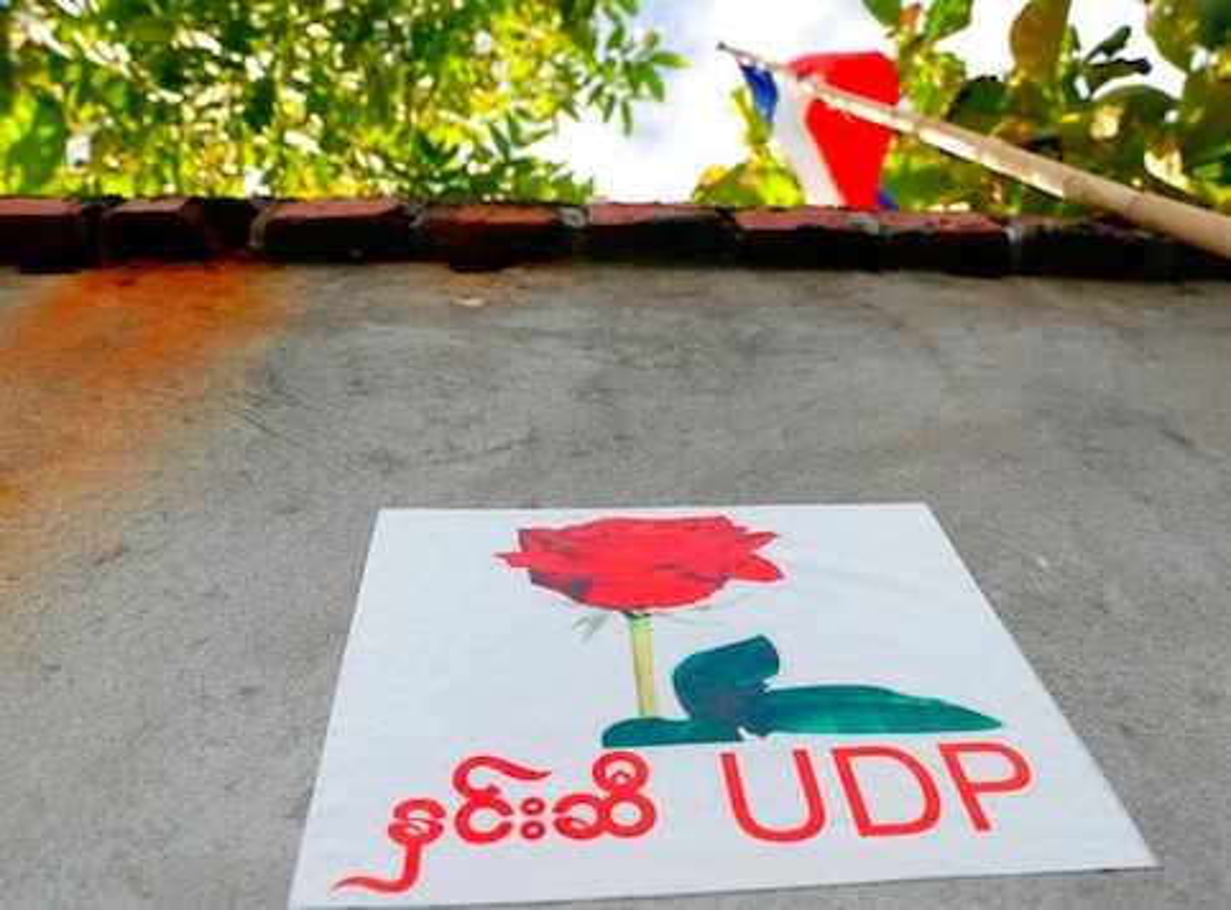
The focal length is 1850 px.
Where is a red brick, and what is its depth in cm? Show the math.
Position in the image: (1091, 249)
Edge pixels: (1022, 241), (1170, 259)
Apparent span = √((1170 - 1022)² + (259 - 241)²) = 149 px
True span ≈ 21.0 cm
Depth = focal length · true span / apparent span = 1850 · 21.0 / 149 = 260.7 cm
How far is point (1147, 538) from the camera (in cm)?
190.6
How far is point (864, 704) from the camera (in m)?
1.651
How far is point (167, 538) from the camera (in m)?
1.817
